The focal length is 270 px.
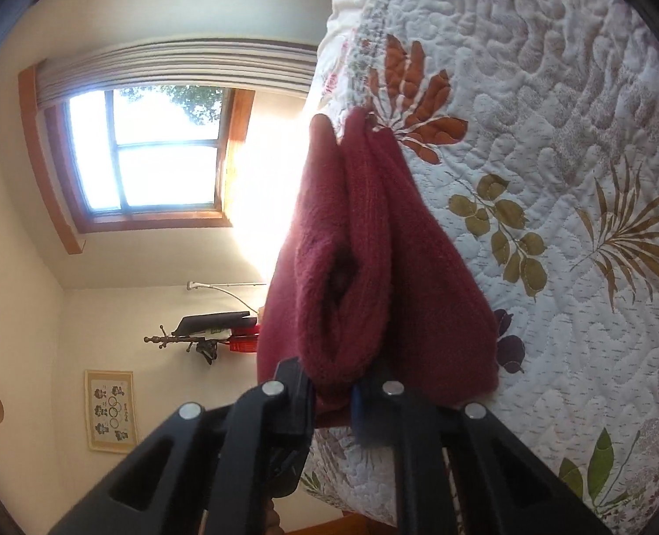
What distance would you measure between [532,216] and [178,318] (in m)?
2.97

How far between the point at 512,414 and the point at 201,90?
81.00 inches

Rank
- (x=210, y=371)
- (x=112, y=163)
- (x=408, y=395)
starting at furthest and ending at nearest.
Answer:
(x=210, y=371), (x=112, y=163), (x=408, y=395)

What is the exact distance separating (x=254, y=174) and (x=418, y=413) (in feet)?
6.80

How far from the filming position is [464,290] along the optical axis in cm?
13.2

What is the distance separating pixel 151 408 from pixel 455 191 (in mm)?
2830

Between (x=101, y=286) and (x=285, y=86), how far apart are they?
2.92m

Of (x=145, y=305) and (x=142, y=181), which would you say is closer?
(x=142, y=181)

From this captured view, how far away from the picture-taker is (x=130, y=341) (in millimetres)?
2158

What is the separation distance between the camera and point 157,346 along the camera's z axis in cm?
224.0

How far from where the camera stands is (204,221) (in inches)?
86.36

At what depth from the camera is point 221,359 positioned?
2394 mm

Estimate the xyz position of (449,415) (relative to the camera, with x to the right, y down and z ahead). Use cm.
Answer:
(3.7, 4.5, 6.7)

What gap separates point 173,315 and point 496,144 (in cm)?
299.4

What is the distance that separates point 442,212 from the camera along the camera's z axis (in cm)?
18.7

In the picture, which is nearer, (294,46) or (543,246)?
(543,246)

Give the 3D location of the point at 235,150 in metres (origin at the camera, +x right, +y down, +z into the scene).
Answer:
(-0.675, -0.843, 1.722)

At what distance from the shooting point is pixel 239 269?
9.246 ft

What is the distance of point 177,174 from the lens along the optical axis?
1883mm

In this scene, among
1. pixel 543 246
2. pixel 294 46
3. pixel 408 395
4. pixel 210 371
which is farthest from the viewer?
pixel 210 371

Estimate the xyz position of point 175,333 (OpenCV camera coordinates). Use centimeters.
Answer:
(-138.5, 58.6, 208.4)

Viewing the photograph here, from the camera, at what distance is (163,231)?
6.920 feet

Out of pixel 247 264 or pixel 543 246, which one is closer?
pixel 543 246
